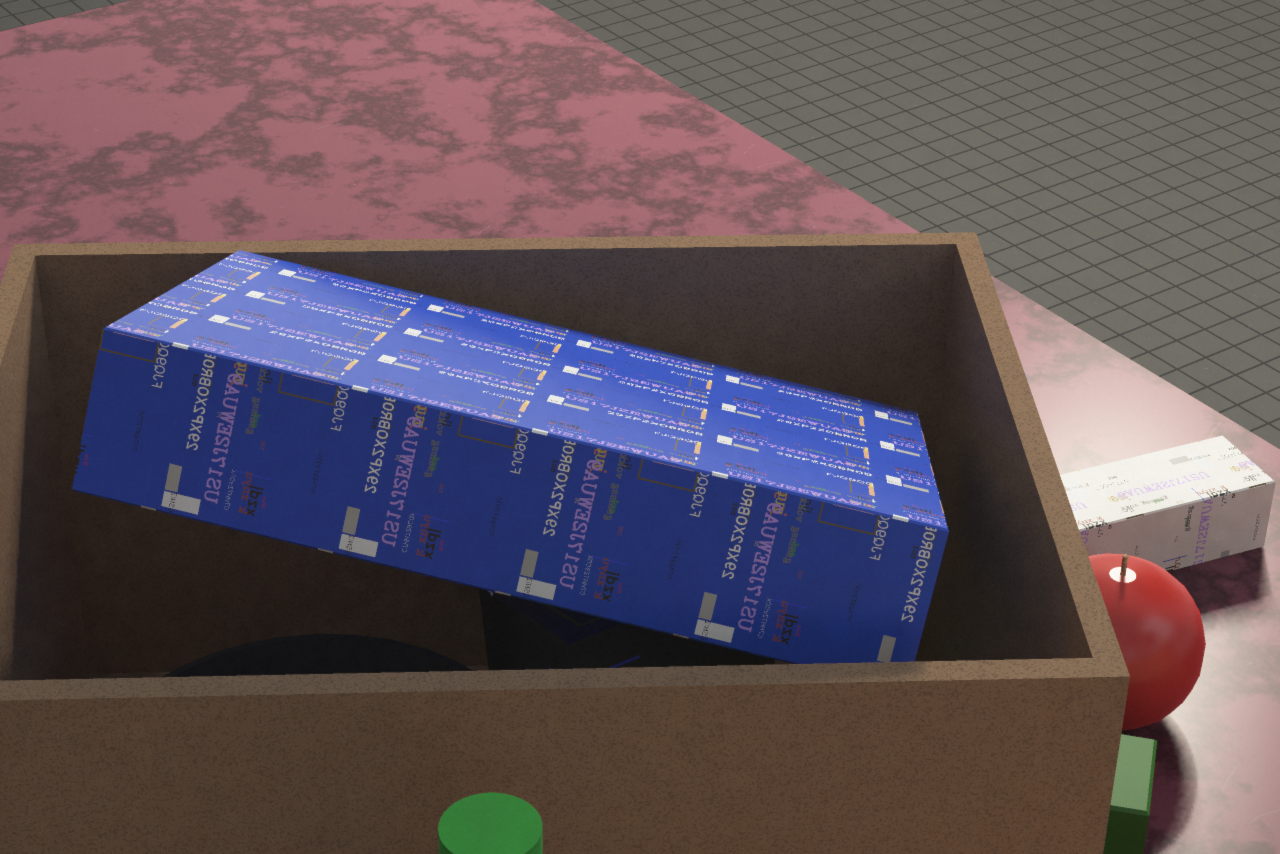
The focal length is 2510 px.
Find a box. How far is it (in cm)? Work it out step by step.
Position in the image: (521, 460)
Opposite edges: (97, 356), (941, 558)
Size in the image = √((941 − 97)² + (558 − 356)²) = 868 px
True size ≈ 28.7 cm
Depth = focal length × true size / size in the image = 2510 × 28.7 / 868 = 83.0 cm
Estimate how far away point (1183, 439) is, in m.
1.33
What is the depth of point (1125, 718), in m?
1.09
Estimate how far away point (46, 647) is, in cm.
103.9
